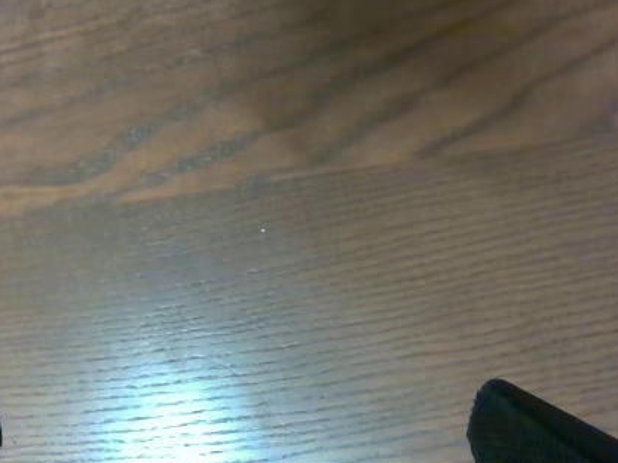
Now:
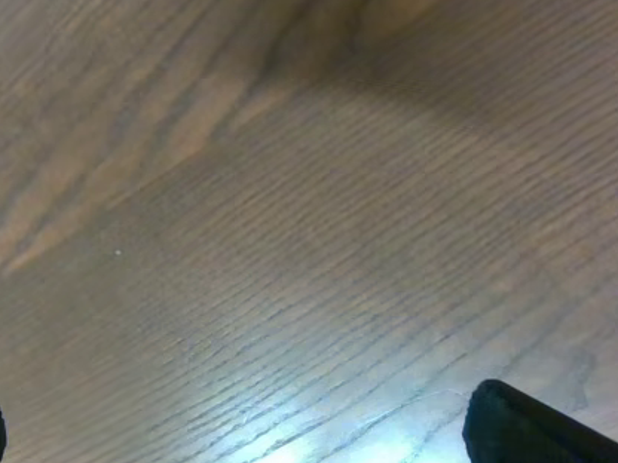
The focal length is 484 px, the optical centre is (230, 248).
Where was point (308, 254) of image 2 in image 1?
[469, 311]
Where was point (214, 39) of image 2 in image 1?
[465, 54]
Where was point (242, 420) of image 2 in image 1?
[328, 446]
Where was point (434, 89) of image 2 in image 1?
out of view
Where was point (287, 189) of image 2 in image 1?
[476, 239]
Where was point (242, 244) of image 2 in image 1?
[405, 274]
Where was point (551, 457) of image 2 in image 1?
on the gripper
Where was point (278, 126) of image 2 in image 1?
[494, 173]
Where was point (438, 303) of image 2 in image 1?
[577, 405]
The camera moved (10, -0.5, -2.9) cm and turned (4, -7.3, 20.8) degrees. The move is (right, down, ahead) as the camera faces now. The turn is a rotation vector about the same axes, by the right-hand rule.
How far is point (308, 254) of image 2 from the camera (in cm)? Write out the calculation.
Same point in image 1: (469, 311)
Lens distortion: small
Without the rotation = (469, 311) rotated by (-4, 7.3, -20.8) degrees = (566, 243)
Parallax in x = 566 - 308 = 258 px
Pixels from centre = 566 - 230 = 336 px
Depth = (focal length · move right - pixels from centre · move ahead) / parallax = (484 · 10 - 336 · (-2.9)) / 258 = (4840 - (-974.4)) / 258 = 5814.4 / 258 = 22.5 cm
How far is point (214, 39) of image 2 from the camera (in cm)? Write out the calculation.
Same point in image 1: (465, 54)
Lens distortion: small
Without the rotation = (465, 54) rotated by (-4, 7.3, -20.8) degrees = (452, -2)
Parallax in x = 452 - 214 = 238 px
Pixels from centre = 452 - 230 = 222 px
Depth = (focal length · move right - pixels from centre · move ahead) / parallax = (484 · 10 - 222 · (-2.9)) / 238 = (4840 - (-643.8)) / 238 = 5483.8 / 238 = 23.0 cm
